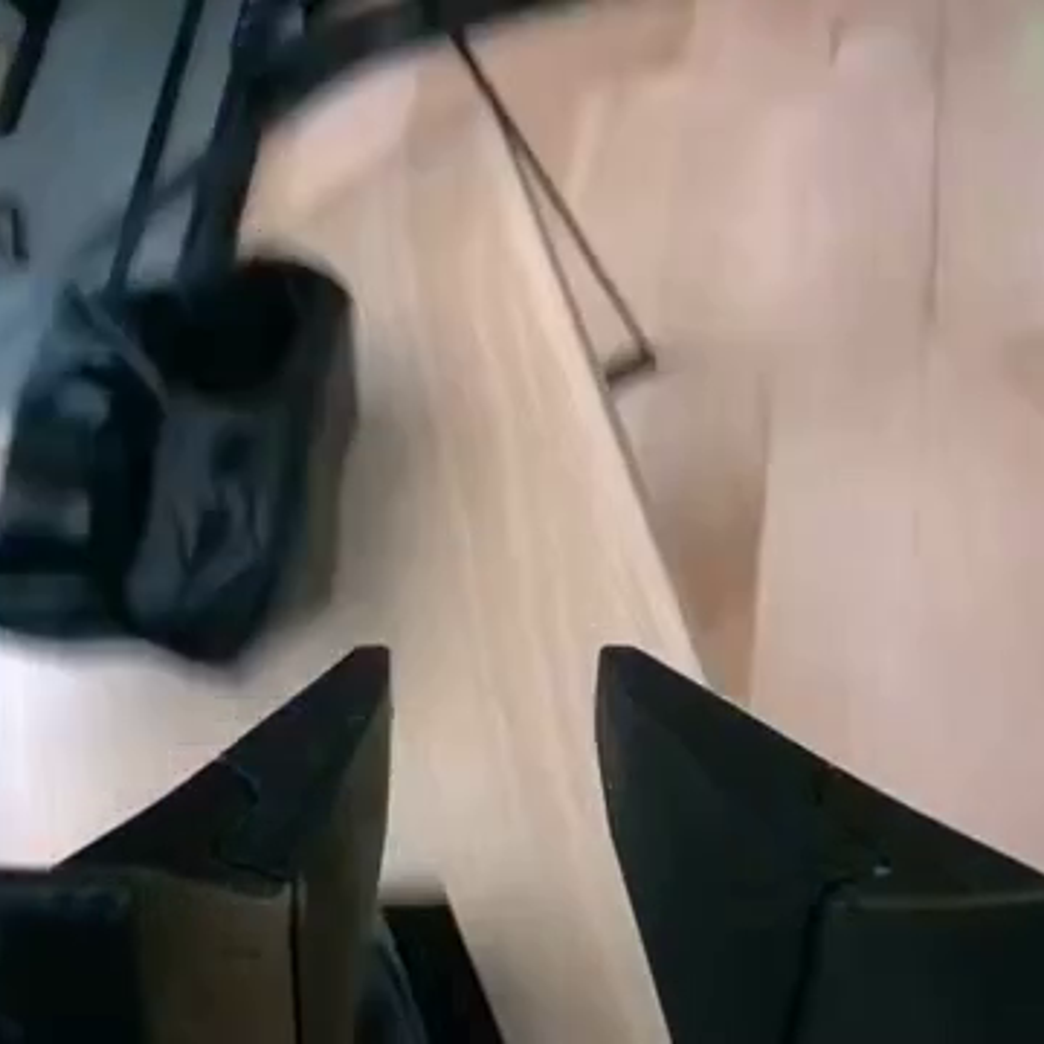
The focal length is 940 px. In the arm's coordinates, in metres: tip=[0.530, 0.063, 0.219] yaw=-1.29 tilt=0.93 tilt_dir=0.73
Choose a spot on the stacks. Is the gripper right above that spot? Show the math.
Stacks: at (169, 462)
Spot straight below the gripper: (810, 869)
Gap right in the image ≈ -0.096 m
Gap up in the image ≈ 0.076 m
Image right, in the arm's axes = (cos(yaw), sin(yaw)) = (cos(-1.29), sin(-1.29)) = (0.277, -0.961)
Image up, in the arm's axes = (-sin(yaw), cos(yaw)) = (0.961, 0.277)
Move = gap right × image right + gap up × image up = -0.096 × (0.277, -0.961) + 0.076 × (0.961, 0.277) = (0.046, 0.113) m
New position = tip + move = (0.530, 0.063) + (0.046, 0.113) = (0.576, 0.176) m
Length of the move = √(0.046² + 0.113²) = 0.122 m
Lined up (within 0.02 m)? 0.122 ≥ 0.02, so no
